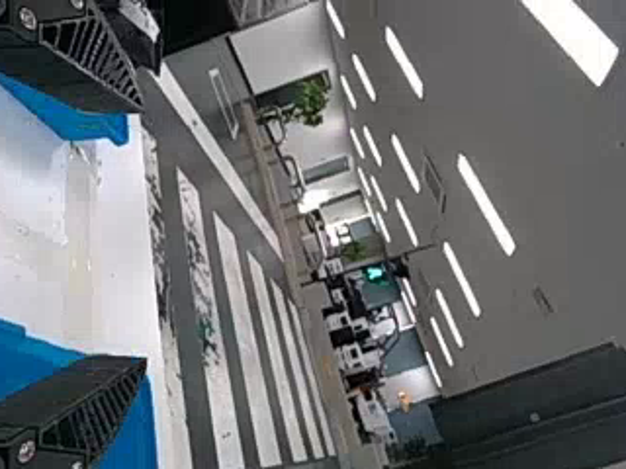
### Could you estimate how far pixel x=22, y=329 is from the camera?
about 1.0ft

### Let me know the depth of pixel x=302, y=342.
about 20.8ft

### Where along the depth axis is pixel x=535, y=288, counting from the camera?
about 13.9ft

### what depth is pixel x=501, y=24 at
about 10.5ft

### Does the camera see pixel x=552, y=133 from a shorter distance than pixel x=493, y=112? (Y/N)
Y

### Estimate, in the real 3D scene, the distance from pixel x=493, y=112 to pixel x=552, y=133.
about 2.8ft

### Kindly provide the distance between pixel x=501, y=24 and pixel x=247, y=401.
about 11.2ft

### Measure the straight-line distance from pixel x=535, y=288 to pixel x=302, y=342.
about 11.0ft

